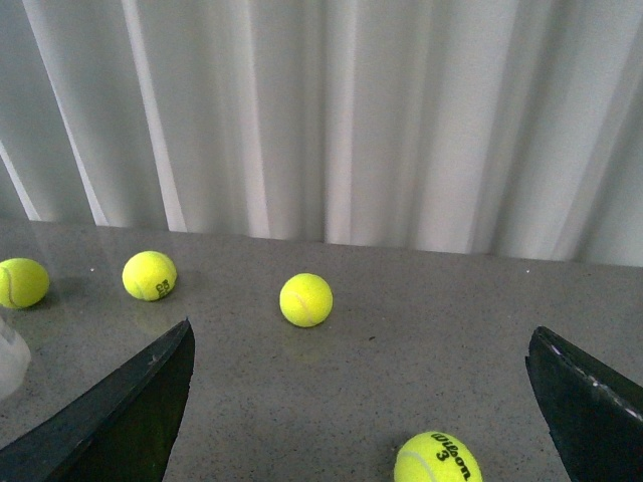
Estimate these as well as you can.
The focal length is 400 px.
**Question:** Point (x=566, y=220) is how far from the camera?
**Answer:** 64.1 cm

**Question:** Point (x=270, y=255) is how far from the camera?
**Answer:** 68.7 cm

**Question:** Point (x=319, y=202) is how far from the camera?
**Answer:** 71.5 cm

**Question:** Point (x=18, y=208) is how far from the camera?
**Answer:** 79.8 cm

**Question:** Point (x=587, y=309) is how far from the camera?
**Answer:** 56.5 cm

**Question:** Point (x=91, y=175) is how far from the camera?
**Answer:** 69.8 cm

